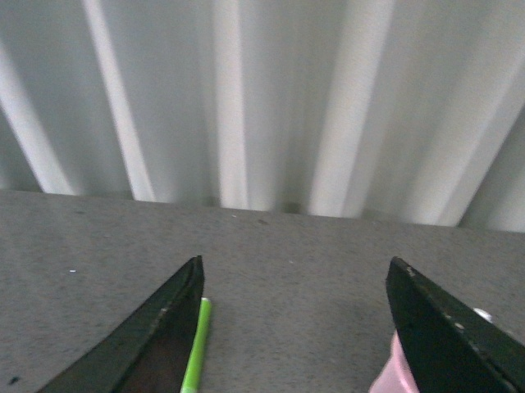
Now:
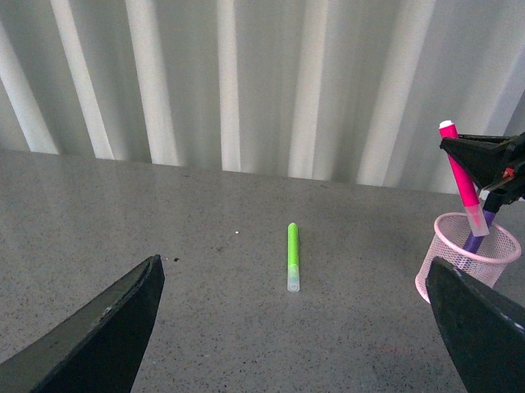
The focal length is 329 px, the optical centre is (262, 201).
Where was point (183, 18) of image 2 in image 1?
out of view
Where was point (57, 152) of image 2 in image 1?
out of view
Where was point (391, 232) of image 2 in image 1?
[340, 303]
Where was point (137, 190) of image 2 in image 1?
[2, 239]
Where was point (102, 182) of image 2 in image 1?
out of view
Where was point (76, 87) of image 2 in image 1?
out of view
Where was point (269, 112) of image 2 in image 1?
[185, 125]
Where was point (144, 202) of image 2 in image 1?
[4, 262]
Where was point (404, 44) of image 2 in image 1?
[361, 35]
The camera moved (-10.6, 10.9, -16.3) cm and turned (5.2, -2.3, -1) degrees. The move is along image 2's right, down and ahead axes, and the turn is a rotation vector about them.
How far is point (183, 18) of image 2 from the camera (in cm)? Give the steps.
In image 1: out of view, so can't triangulate
Depth by eye ≈ 57.6 cm
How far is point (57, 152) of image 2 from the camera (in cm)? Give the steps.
In image 1: out of view, so can't triangulate
Depth by eye ≈ 74.9 cm
